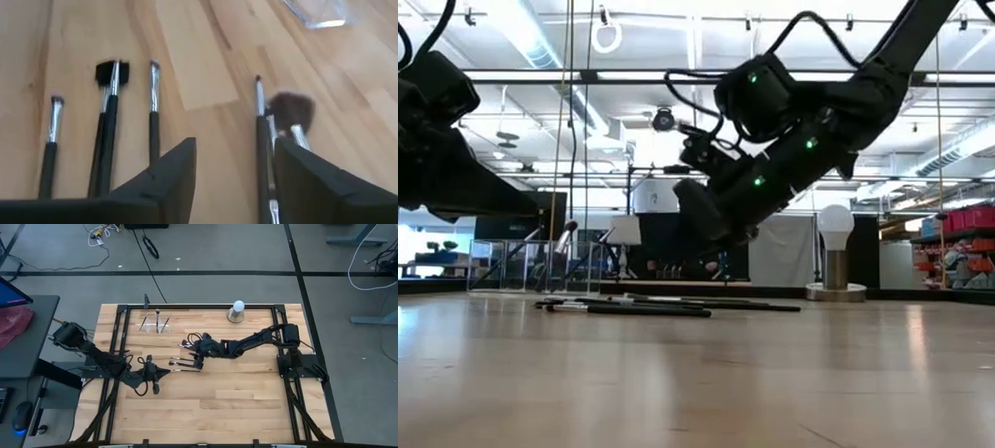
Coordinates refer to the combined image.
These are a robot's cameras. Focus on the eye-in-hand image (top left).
Which has more distance from the camera: the brush handle located at [261, 142] or the surface at [187, 172]?
=> The brush handle located at [261, 142].
Which has more distance from the camera: the surface at [336, 84] or the surface at [292, 163]?
=> The surface at [336, 84].
Which has more distance from the camera: the surface at [353, 59] or the surface at [344, 193]?
=> The surface at [353, 59].
Which has more distance from the camera: the surface at [397, 209] or the surface at [269, 23]?
=> The surface at [269, 23].
